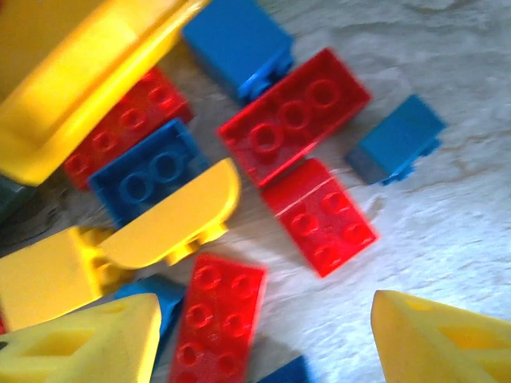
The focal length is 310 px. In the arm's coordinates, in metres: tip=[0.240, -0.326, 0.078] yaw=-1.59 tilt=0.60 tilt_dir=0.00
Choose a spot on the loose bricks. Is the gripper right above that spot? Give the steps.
Loose bricks: pixel (295, 128)
Where the gripper would land: (265, 288)
Error right in the picture ≈ 0.014 m
Error up in the picture ≈ 0.069 m
Picture right, in the arm's axes = (cos(yaw), sin(yaw)) = (cos(-1.59), sin(-1.59)) = (-0.019, -1.000)
Picture up, in the arm's axes = (-sin(yaw), cos(yaw)) = (1.000, -0.019)
Move = error right * picture right + error up * picture up = 0.014 * (-0.019, -1.000) + 0.069 * (1.000, -0.019) = (0.069, -0.015) m
Target = tip + move = (0.240, -0.326) + (0.069, -0.015) = (0.309, -0.341) m
Distance to move = sqrt(0.069^2 + (-0.015)^2) = 0.071 m
Lined up (within 0.02 m)? 0.071 >= 0.02, so no
